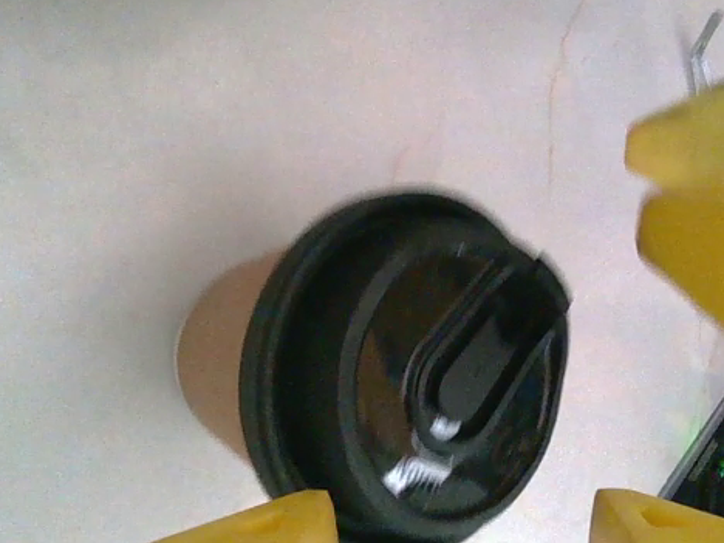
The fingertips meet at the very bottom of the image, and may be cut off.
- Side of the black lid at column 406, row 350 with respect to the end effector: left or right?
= left
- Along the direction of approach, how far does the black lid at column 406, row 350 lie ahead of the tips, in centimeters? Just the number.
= 4.1
